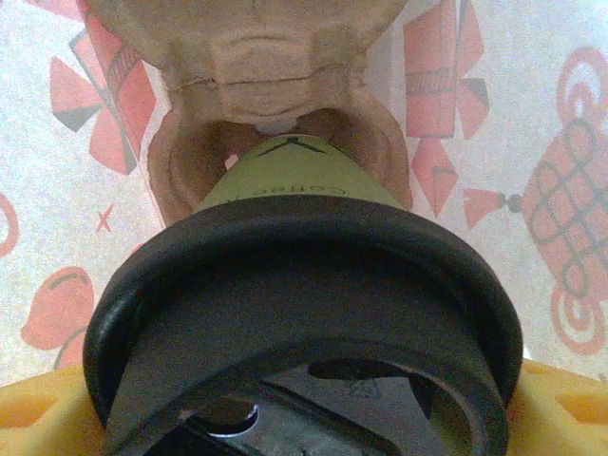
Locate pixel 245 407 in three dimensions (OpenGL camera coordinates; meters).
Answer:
(-0.011, -0.033, -0.070)

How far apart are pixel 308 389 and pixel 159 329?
1.20 inches

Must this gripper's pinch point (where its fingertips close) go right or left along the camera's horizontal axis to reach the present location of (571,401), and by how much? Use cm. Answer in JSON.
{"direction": "right", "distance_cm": 4.8}

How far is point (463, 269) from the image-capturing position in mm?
64

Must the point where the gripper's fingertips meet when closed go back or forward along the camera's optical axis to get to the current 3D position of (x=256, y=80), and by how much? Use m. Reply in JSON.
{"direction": "forward", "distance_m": 0.048}

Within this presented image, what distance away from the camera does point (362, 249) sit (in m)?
0.065

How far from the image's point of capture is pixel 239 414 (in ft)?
0.234

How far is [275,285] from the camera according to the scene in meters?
0.057

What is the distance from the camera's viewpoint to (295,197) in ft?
0.208

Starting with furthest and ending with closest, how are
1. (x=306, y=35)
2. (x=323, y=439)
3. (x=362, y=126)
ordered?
1. (x=362, y=126)
2. (x=306, y=35)
3. (x=323, y=439)

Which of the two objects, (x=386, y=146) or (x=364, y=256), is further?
(x=386, y=146)

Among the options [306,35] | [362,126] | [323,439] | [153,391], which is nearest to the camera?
[153,391]

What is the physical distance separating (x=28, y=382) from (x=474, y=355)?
3.39 inches

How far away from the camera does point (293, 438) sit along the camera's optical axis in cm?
7.6

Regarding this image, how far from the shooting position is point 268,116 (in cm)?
14.9

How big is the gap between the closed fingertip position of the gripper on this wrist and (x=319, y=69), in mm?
111

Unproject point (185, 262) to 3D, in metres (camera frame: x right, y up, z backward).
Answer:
(-0.019, -0.005, -0.061)

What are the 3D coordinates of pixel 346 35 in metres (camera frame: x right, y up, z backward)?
(0.016, 0.074, -0.139)

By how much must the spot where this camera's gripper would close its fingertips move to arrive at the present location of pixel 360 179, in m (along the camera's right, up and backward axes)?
(0.013, 0.049, 0.000)

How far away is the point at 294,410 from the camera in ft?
0.236

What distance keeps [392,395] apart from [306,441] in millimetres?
20

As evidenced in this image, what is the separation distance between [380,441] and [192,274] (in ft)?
0.172

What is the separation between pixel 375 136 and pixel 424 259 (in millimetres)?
108

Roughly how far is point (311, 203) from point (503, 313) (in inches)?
1.61

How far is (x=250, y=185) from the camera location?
3.50 inches

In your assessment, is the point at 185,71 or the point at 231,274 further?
the point at 185,71

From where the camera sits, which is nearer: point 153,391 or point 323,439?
point 153,391
